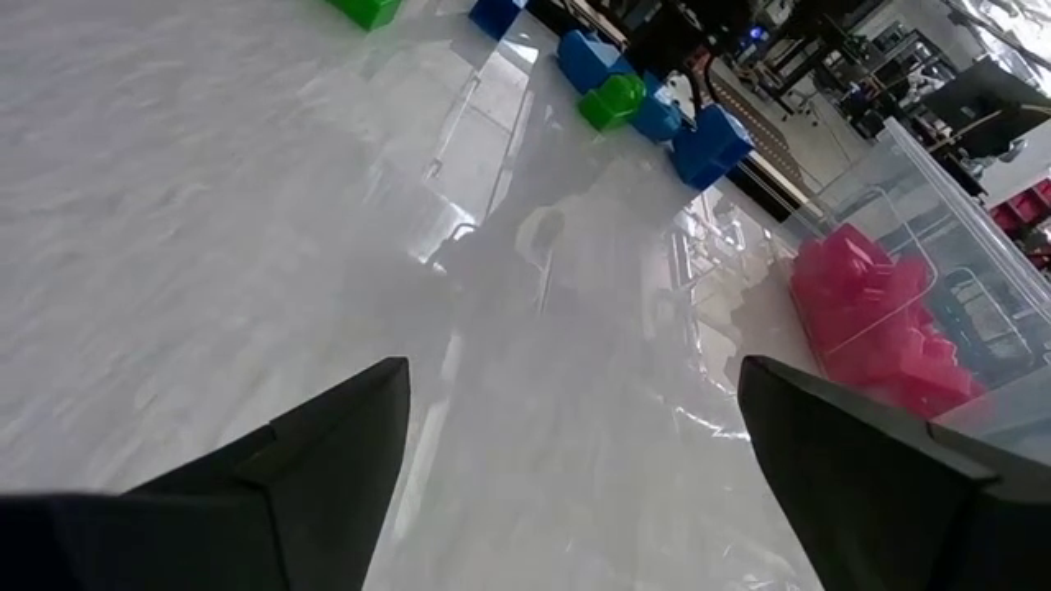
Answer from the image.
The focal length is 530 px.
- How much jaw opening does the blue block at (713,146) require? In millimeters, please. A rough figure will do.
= 68
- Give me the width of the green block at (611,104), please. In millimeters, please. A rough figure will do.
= 38
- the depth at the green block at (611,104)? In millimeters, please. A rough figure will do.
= 448
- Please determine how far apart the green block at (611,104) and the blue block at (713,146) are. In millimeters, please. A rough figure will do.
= 106
